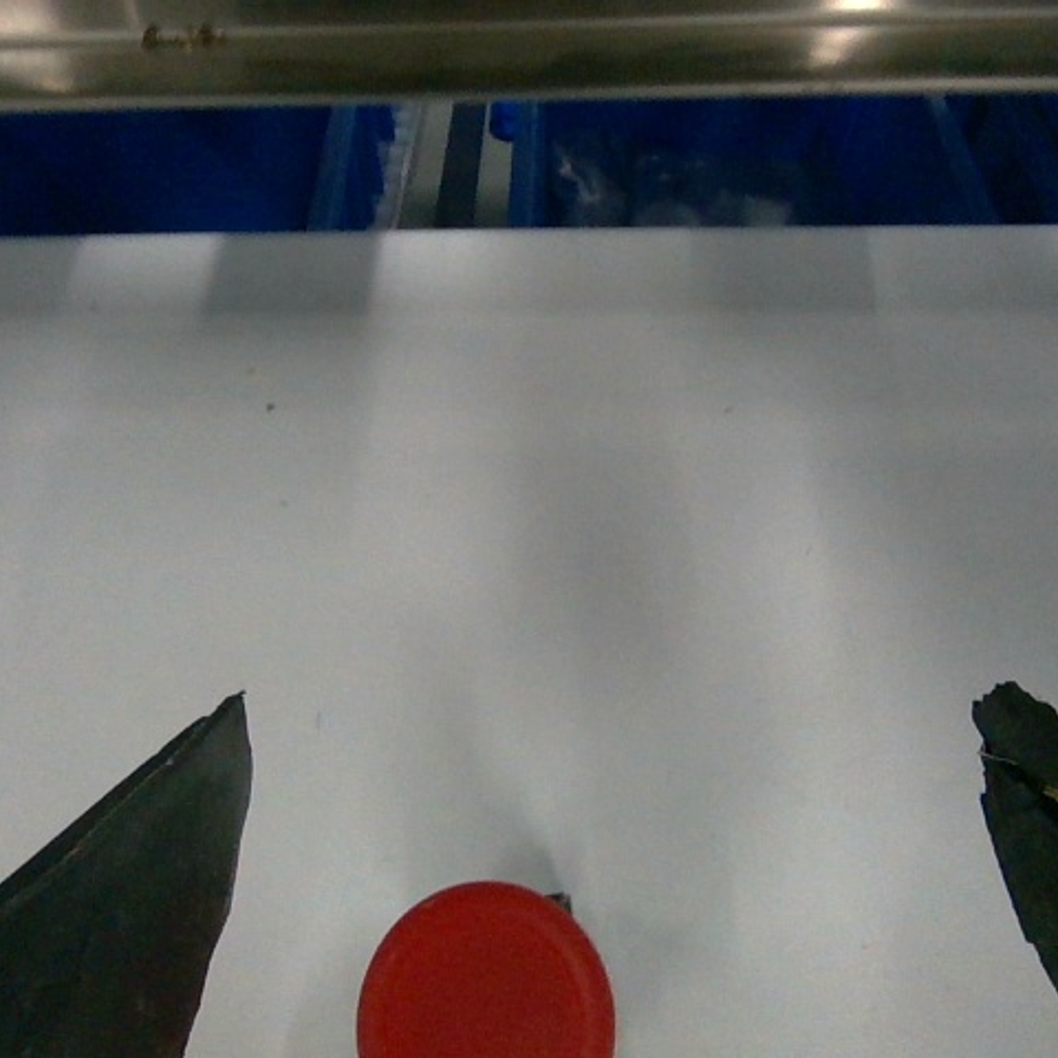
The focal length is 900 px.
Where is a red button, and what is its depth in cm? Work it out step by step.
Pixel: (486, 973)
Endpoints: (366, 969), (605, 969)
Size in pixels = 605 - 366 = 239 px
Actual size ≈ 3.4 cm
Distance = focal length · actual size / size in pixels = 900 · 3.4 / 239 = 12.8 cm
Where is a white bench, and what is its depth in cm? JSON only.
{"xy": [532, 483], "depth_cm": 25.1}
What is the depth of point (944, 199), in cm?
68.5
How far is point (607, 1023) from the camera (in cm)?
12.4
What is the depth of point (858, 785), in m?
0.21
